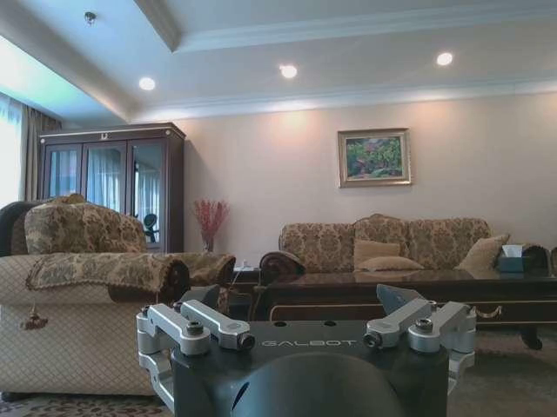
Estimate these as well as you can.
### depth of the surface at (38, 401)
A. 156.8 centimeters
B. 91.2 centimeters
A

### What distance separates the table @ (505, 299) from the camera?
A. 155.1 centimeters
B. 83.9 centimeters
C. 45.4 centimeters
A

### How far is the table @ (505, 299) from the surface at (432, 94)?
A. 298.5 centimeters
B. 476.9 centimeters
A

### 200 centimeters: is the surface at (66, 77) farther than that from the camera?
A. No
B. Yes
B

